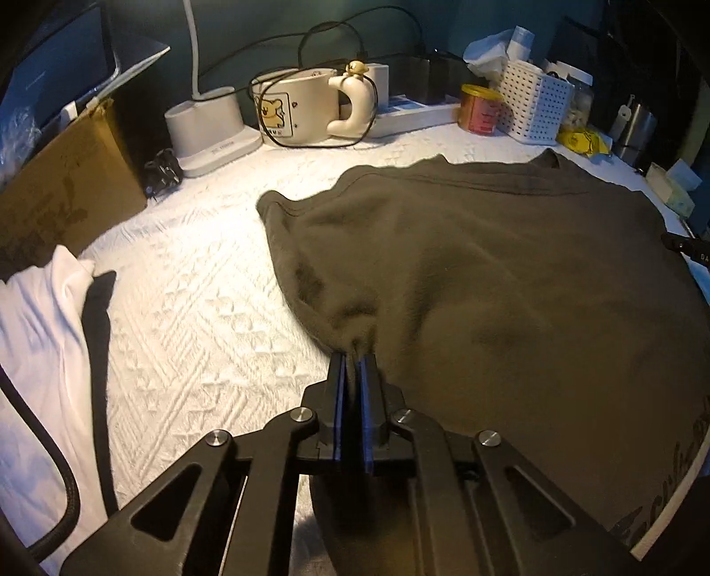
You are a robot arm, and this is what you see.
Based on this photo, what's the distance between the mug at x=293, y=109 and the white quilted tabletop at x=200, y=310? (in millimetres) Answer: Around 215 mm
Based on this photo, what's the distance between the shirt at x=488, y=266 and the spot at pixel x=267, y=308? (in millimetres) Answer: Around 127 mm
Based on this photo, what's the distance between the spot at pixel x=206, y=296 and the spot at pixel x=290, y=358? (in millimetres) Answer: Around 71 mm
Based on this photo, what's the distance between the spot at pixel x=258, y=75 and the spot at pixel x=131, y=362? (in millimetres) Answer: Around 340 mm
